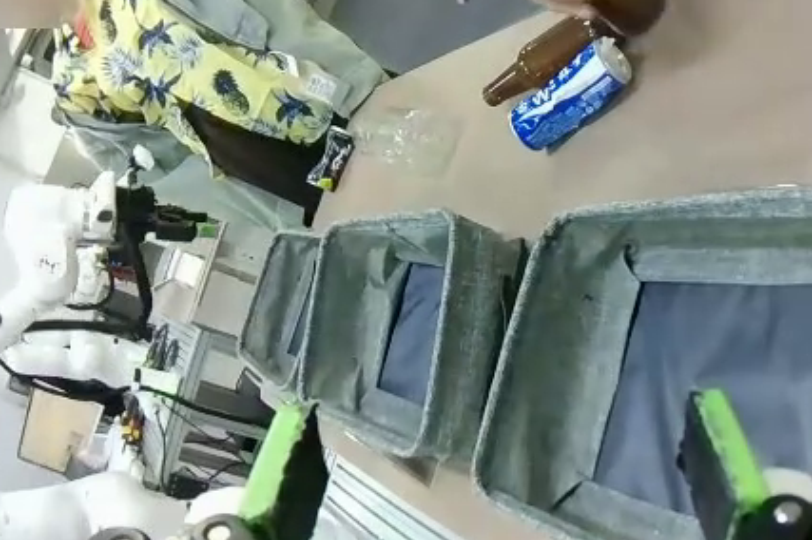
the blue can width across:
4.9 cm
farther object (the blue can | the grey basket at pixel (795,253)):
the blue can
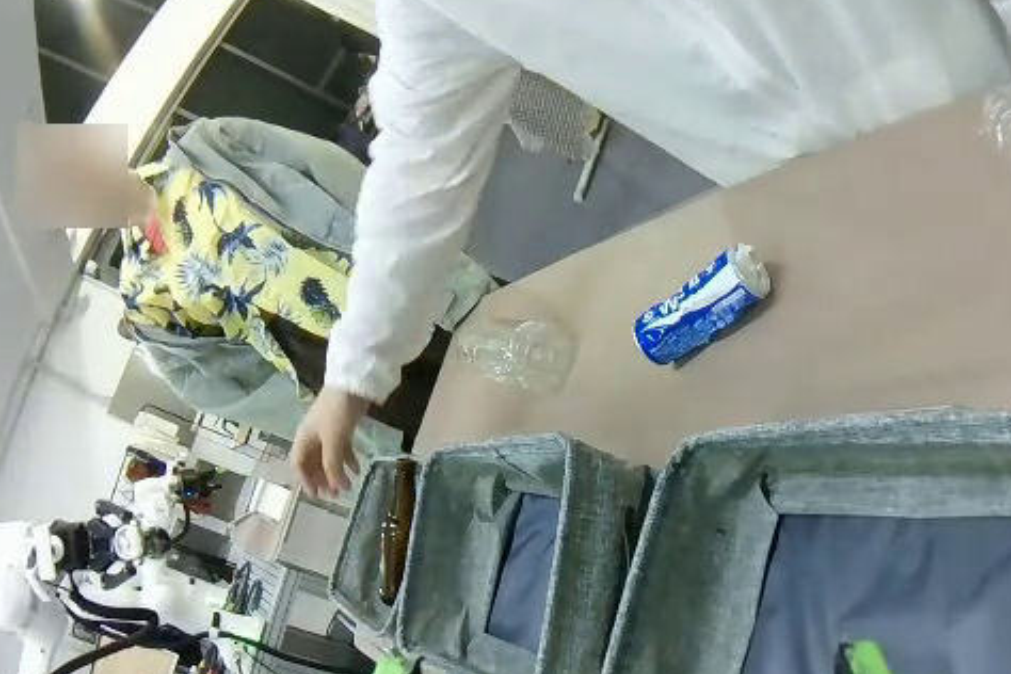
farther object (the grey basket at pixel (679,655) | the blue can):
the blue can
